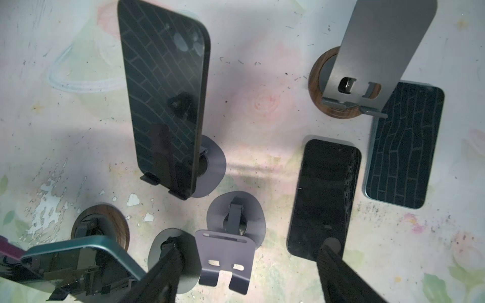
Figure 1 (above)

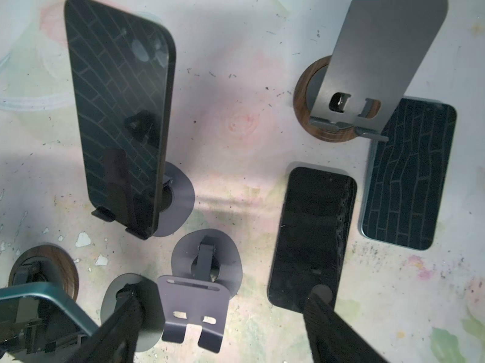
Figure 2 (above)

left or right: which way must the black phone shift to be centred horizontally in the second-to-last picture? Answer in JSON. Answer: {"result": "left"}
